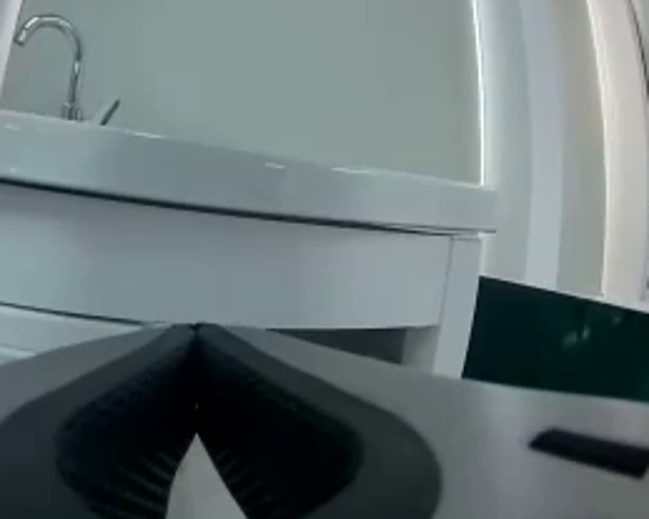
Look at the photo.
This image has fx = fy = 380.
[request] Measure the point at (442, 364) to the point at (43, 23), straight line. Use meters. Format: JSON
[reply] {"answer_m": 0.759}
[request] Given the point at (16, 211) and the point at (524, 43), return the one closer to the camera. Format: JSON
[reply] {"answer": "point at (16, 211)"}
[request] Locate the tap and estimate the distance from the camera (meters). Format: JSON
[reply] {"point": [73, 83], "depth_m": 0.528}
